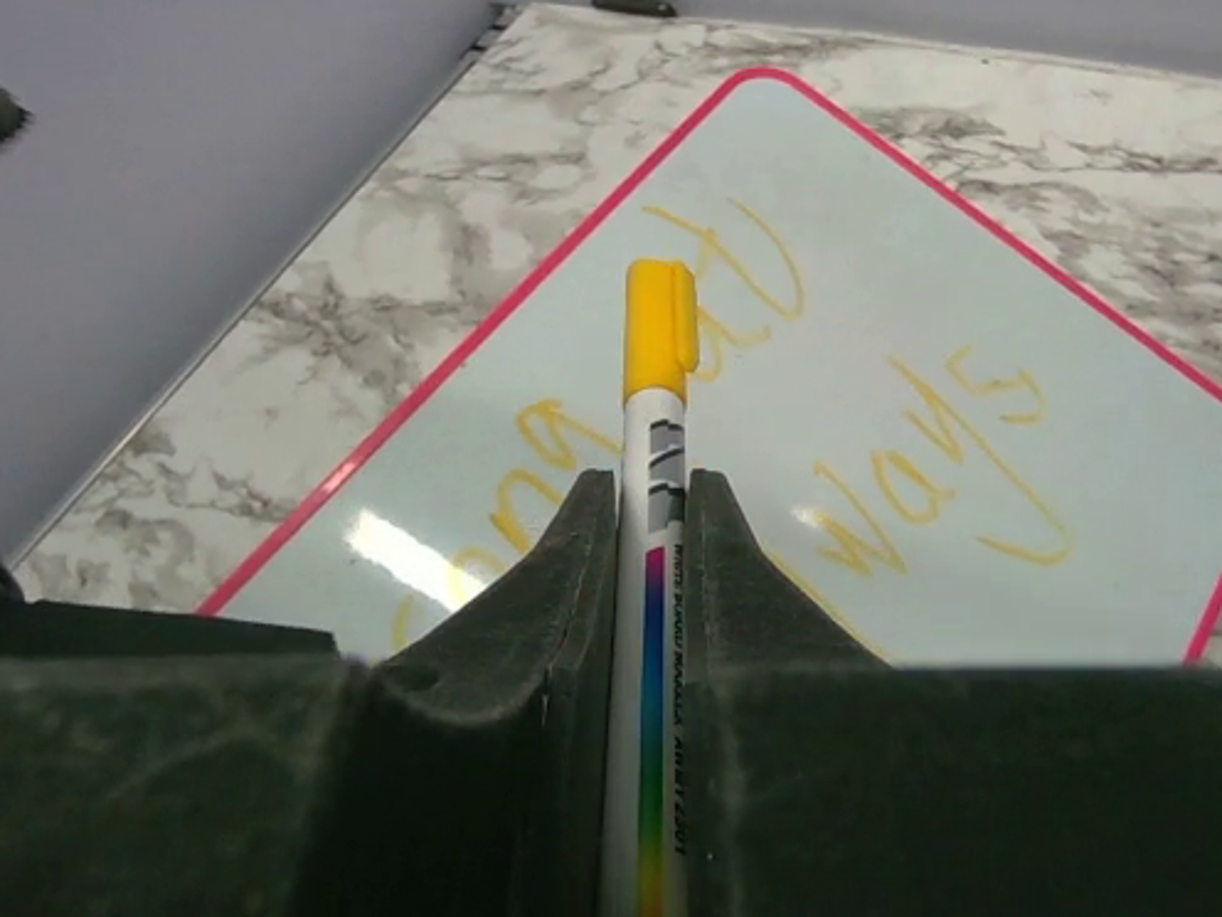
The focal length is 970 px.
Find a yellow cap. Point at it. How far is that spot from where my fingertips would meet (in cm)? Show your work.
Where the fingertips would meet: pixel (662, 498), depth: about 14.9 cm
Yellow cap: pixel (659, 329), depth: about 17.3 cm
Ahead = object depth - fingertip depth = 17.3 - 14.9 = 2.4 cm
Right of the fingertips: about -0.2 cm
Down from the fingertips: about -2.7 cm
Distance = sqrt(ahead^2 + right^2 + down^2) = sqrt(2.4^2 + (-0.2)^2 + (-2.7)^2) = 3.6 cm
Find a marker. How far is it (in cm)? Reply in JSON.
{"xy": [636, 888], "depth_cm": 9.5}
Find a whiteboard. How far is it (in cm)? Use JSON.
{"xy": [994, 476], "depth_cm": 38.8}
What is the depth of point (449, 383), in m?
0.359
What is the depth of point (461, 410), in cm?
35.6
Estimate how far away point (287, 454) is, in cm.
58.7
